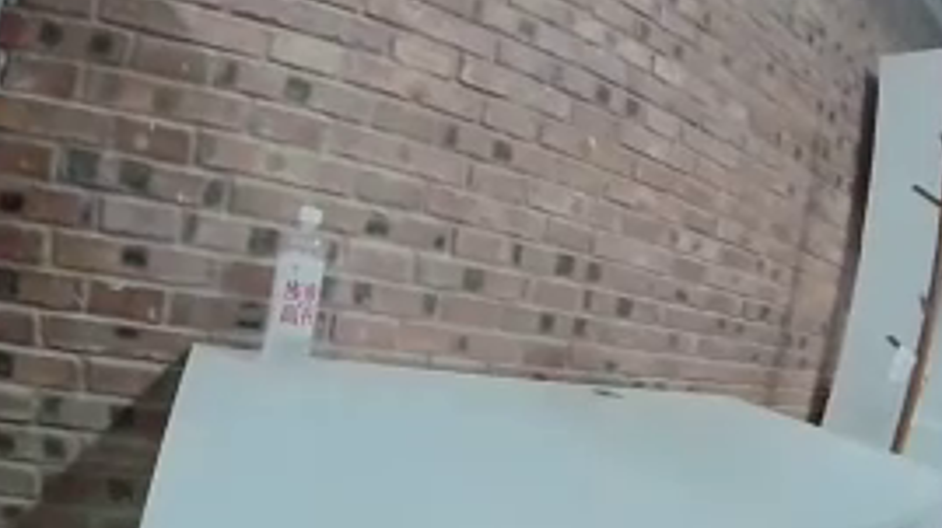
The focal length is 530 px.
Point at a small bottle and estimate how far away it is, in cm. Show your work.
Position in the image: (295, 291)
Opposite edges: (286, 357), (309, 208)
Apparent size = sqrt((309 - 286)^2 + (357 - 208)^2) = 151 px
Actual size ≈ 20.3 cm
Depth = focal length * actual size / apparent size = 530 * 20.3 / 151 = 71.3 cm
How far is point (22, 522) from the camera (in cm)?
64.8
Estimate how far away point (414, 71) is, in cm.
80.7
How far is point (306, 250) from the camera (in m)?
0.69
